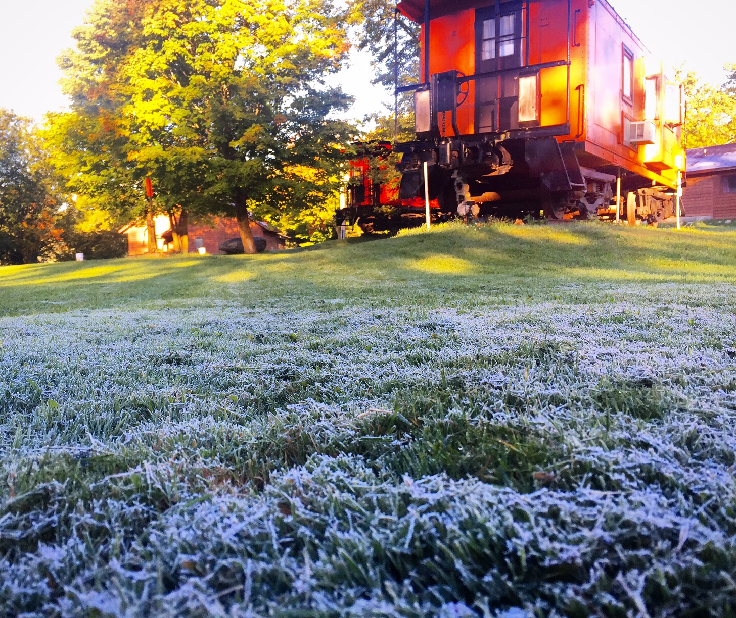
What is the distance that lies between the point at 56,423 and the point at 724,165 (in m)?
28.4

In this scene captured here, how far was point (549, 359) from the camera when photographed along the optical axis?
195cm

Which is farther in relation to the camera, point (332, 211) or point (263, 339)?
point (332, 211)

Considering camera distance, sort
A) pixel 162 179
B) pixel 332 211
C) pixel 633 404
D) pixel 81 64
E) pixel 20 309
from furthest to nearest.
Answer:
pixel 332 211 > pixel 81 64 > pixel 162 179 > pixel 20 309 > pixel 633 404

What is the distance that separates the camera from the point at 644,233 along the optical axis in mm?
10625

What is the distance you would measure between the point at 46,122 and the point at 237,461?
2207cm

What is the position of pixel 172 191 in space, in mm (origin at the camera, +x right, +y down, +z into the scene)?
(-6220, -3748, 17219)

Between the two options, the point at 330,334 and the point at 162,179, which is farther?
the point at 162,179

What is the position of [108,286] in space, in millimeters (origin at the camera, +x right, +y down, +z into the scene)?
(-4613, -410, 9656)

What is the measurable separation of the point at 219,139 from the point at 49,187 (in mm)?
23633

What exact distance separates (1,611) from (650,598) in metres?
0.86

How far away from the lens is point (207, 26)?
643 inches

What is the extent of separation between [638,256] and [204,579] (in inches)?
372

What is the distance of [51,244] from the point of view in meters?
35.3

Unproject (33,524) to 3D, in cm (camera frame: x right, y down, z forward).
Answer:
(-56, 36, 91)

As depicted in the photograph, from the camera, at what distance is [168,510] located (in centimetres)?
96

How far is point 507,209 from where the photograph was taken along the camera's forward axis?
12.2m

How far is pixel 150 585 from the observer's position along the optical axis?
30.0 inches

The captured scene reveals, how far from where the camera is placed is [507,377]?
1.68 m

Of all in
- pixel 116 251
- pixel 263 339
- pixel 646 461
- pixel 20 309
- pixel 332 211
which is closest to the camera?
pixel 646 461

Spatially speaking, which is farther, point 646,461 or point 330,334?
point 330,334

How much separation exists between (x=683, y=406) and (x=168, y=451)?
4.02ft

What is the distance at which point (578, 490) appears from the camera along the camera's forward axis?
0.90 m
